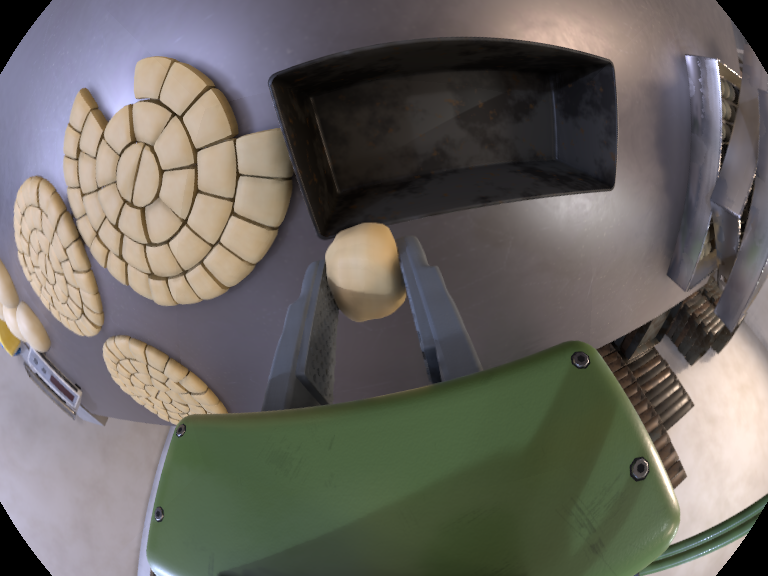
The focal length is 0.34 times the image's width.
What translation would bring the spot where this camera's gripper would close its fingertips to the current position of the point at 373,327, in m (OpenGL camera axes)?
(-0.003, -0.067, -0.178)

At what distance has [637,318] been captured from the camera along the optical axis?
38.7 cm

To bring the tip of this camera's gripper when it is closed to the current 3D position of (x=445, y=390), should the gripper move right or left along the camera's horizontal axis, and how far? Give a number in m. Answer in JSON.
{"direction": "right", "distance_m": 0.021}

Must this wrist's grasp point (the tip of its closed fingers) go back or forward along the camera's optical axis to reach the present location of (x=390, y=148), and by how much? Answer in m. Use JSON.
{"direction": "forward", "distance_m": 0.057}

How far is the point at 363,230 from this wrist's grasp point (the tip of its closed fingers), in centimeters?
3.7

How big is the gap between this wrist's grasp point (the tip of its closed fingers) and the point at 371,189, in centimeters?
9.5

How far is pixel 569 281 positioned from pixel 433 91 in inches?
11.68

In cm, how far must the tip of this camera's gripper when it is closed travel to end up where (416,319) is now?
7.3

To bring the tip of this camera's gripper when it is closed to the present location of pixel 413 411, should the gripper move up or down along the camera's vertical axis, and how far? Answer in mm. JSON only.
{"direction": "down", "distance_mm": 40}

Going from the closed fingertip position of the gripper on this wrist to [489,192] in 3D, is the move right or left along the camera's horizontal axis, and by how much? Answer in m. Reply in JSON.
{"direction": "right", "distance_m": 0.084}

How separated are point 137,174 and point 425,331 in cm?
30.6

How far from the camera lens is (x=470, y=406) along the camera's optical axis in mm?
41

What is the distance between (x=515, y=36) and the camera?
5.45 inches

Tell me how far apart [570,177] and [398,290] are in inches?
7.36

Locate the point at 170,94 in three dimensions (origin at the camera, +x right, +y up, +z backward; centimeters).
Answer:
(-18.3, 16.6, -12.9)

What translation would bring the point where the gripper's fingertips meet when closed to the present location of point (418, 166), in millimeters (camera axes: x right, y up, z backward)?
(40, 87, -68)

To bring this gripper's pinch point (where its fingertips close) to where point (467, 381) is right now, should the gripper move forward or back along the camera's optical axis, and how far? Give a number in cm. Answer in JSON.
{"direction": "back", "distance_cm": 9.9}

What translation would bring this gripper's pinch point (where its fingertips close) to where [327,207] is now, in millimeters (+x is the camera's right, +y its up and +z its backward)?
(-31, 41, -41)

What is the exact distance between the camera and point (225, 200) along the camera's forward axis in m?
0.201

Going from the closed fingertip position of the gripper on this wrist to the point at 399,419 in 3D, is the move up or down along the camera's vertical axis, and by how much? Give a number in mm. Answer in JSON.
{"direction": "down", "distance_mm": 41}
